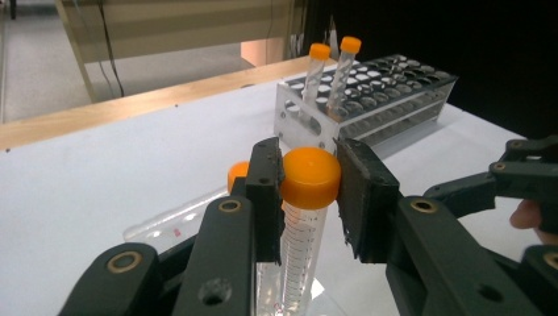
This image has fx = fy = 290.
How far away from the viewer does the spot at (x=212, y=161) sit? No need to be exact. 0.34 meters
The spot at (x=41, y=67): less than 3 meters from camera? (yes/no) yes
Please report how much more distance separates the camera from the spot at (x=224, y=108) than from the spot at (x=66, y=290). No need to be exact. 0.22 meters
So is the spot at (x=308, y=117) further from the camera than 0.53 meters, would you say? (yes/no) no
